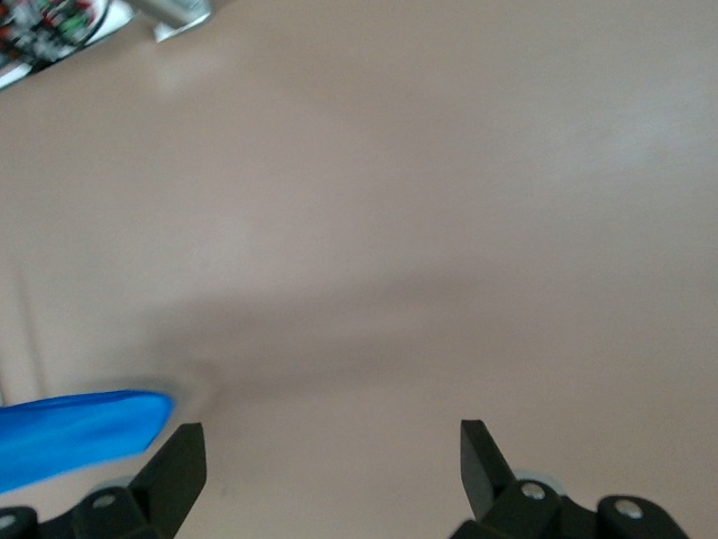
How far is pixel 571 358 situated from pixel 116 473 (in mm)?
705

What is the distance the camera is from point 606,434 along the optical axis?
1.533 feet

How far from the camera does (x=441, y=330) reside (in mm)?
509

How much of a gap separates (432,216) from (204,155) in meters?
0.316

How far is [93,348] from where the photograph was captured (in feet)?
2.251

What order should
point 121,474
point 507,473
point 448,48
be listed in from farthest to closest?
point 121,474 > point 448,48 > point 507,473

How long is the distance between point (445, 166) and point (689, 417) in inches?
14.27

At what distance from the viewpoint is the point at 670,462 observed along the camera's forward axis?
0.452m

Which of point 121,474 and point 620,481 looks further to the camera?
point 121,474

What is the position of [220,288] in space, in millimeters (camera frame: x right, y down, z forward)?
(-195, 23, 598)

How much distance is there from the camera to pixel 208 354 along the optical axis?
619mm

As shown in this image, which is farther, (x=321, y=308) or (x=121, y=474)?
(x=121, y=474)

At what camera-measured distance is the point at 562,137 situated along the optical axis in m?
0.443

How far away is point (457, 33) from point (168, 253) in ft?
1.539

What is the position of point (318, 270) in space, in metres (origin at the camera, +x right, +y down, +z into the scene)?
(-0.055, -0.002, 0.547)

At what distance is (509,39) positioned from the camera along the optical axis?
0.446 metres

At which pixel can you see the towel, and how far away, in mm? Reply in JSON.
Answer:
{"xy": [79, 436], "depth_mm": 567}

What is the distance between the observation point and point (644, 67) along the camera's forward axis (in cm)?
41.3
